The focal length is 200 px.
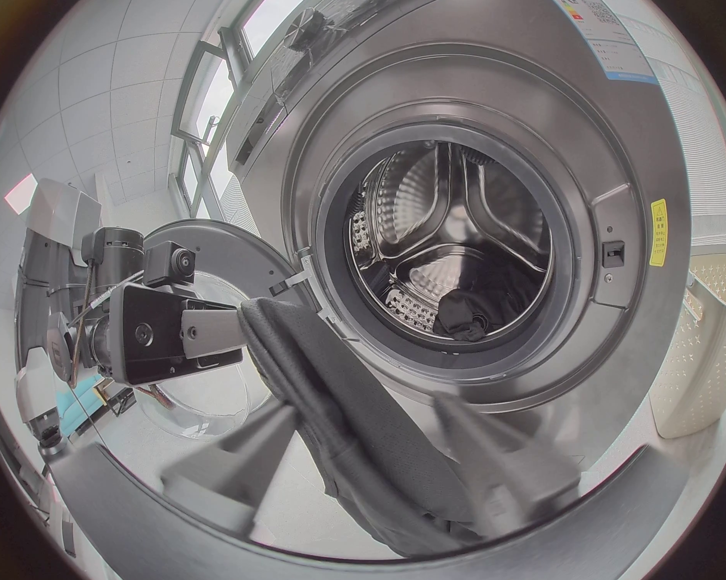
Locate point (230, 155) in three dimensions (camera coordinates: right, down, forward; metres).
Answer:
(-0.255, -0.258, 0.294)

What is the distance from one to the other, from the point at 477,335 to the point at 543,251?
27.7 cm

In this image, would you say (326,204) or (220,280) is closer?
(326,204)

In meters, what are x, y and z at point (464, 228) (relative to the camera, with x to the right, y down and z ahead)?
(0.230, -0.139, 0.411)

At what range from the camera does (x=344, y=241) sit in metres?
0.332

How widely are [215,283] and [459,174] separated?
50.9 centimetres

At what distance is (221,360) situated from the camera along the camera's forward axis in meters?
0.115

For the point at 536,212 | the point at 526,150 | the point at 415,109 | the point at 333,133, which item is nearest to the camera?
the point at 526,150

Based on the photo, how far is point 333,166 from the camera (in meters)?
0.212

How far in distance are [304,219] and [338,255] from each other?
3.12 inches

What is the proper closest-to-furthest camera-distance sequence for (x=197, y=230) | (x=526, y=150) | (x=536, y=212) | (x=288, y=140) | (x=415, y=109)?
(x=526, y=150) → (x=415, y=109) → (x=288, y=140) → (x=197, y=230) → (x=536, y=212)

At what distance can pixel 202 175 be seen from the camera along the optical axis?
2025mm

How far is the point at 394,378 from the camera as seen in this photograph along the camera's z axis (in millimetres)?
342

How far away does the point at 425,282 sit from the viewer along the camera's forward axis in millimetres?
548

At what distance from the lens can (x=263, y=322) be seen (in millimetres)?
89

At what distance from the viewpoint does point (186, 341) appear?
8.7 centimetres

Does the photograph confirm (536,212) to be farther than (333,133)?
Yes

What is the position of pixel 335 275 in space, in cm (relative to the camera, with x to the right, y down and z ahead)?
(-4.4, -2.3, 31.9)

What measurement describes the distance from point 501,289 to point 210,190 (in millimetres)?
3163

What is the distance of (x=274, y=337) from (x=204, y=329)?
4.6cm

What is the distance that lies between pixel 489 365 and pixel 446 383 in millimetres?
79

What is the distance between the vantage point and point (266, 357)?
0.087 metres
